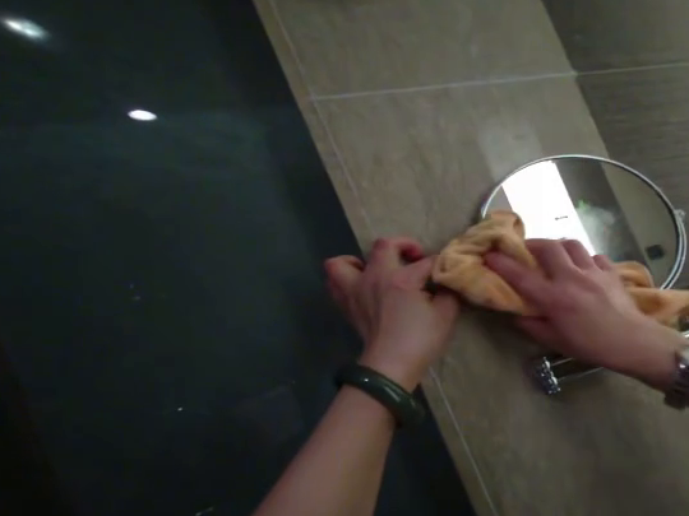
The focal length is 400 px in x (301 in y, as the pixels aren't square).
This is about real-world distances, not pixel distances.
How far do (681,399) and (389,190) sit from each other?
0.302 m

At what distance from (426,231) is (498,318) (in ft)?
0.386

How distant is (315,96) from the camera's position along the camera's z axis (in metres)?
0.378

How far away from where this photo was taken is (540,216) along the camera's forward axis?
1745 mm

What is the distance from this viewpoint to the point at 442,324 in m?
0.277

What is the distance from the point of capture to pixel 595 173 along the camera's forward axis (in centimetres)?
155.0

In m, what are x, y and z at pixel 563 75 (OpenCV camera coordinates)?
(0.204, -0.246, 0.359)

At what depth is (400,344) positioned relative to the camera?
0.271 meters

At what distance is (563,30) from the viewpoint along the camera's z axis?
36.6 centimetres

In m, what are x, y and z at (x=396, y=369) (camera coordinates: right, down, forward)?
(0.031, 0.093, 0.261)

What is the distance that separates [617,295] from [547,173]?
1.543m

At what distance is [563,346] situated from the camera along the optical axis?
24.4 cm

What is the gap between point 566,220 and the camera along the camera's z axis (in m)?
1.615

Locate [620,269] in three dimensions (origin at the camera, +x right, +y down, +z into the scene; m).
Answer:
(0.224, 0.013, 0.290)

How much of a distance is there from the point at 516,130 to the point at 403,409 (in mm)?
323

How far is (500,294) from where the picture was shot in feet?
0.901

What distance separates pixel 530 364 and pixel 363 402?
15.8 cm
